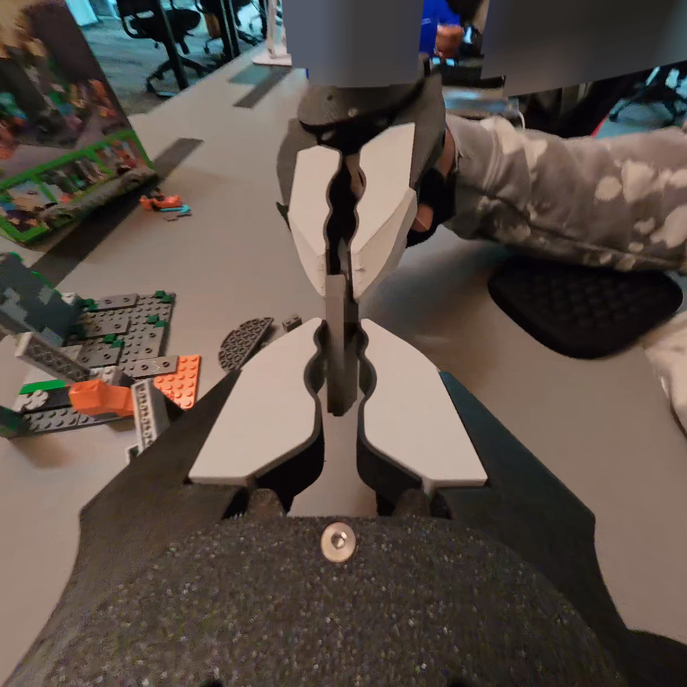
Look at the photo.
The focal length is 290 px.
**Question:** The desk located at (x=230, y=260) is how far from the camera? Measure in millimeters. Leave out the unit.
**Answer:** 319

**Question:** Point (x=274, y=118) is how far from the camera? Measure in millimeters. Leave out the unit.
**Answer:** 566

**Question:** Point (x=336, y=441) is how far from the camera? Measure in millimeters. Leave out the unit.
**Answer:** 208

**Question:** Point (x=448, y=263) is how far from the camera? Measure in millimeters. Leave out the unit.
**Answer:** 321

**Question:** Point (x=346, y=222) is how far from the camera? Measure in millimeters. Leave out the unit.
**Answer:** 170

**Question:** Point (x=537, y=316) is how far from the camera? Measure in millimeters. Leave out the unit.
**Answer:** 257

